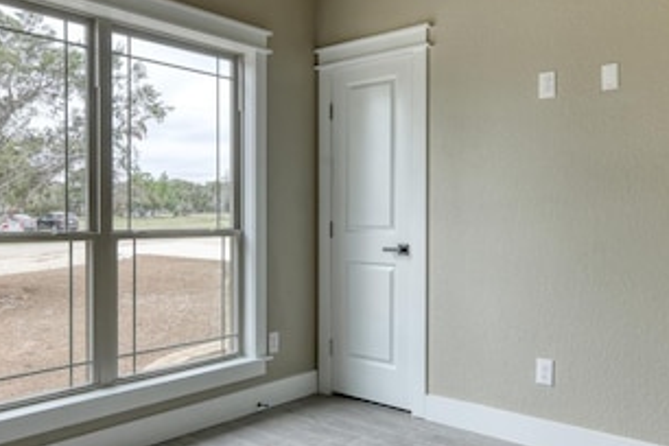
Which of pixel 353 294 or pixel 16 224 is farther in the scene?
pixel 353 294

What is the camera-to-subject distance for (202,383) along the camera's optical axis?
3282mm

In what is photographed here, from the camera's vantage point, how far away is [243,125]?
3.63m

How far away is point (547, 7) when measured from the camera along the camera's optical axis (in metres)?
3.11

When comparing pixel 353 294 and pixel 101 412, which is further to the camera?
pixel 353 294

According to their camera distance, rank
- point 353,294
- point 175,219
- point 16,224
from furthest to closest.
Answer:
point 353,294
point 175,219
point 16,224

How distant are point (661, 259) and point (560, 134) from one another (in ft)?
2.42

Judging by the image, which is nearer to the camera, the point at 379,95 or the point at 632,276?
the point at 632,276

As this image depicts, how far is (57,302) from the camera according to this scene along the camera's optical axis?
9.10 feet

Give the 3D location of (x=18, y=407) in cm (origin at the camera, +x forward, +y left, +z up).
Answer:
(262, 137, -80)

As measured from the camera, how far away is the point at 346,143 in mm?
3911

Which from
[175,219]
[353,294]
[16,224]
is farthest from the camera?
[353,294]

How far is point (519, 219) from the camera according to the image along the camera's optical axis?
10.5 feet

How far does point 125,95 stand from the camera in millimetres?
3022

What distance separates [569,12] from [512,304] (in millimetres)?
1485

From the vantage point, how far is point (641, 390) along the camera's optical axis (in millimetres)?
2860

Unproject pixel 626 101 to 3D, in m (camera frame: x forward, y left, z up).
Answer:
(2.88, -1.34, 0.56)

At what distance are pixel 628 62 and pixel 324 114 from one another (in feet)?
5.92

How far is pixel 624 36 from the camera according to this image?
9.46ft

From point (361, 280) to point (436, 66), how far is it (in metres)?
1.36

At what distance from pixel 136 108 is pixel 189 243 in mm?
790

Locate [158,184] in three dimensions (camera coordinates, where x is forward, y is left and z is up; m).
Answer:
(3.19, 0.93, 0.20)

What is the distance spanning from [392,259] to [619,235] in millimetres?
1275
